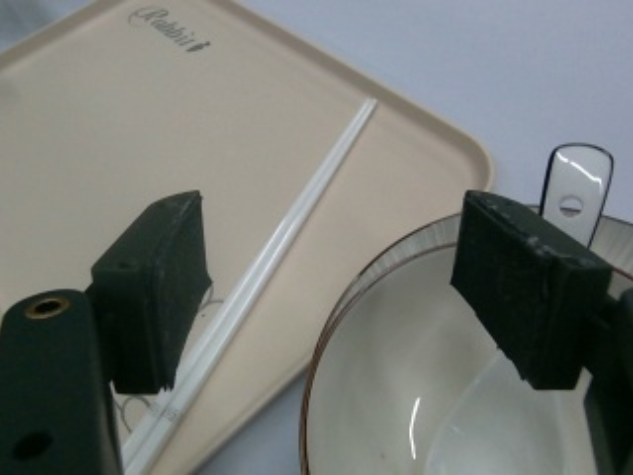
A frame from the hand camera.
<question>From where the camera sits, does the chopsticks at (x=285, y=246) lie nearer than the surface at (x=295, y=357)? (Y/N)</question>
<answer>N</answer>
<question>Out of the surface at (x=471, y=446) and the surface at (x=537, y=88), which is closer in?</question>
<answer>the surface at (x=471, y=446)</answer>
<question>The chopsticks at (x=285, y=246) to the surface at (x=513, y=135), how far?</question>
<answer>14.9 centimeters</answer>
